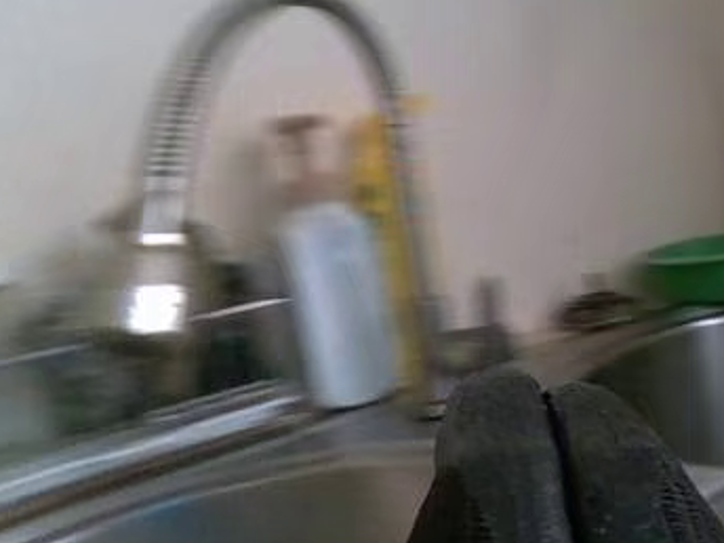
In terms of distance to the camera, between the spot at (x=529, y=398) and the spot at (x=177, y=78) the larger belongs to the spot at (x=177, y=78).
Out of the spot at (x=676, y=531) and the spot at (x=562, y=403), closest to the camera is the spot at (x=676, y=531).
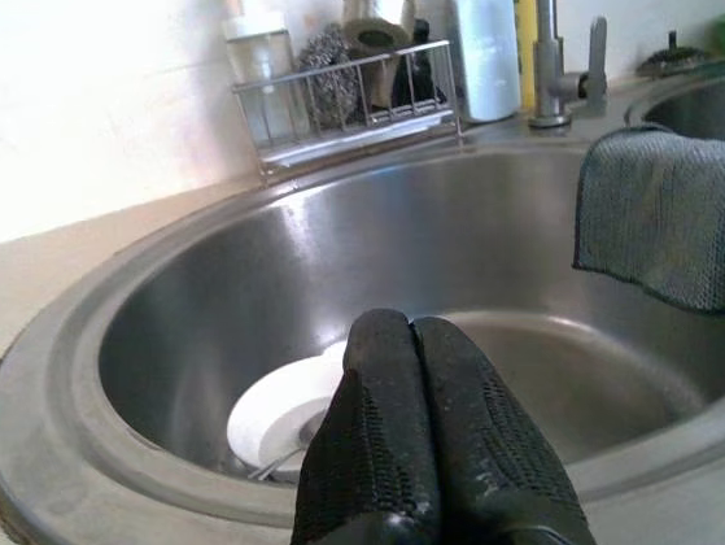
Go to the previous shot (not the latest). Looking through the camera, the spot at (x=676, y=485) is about 2.7 inches away.
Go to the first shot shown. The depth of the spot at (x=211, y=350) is 19.8 inches.
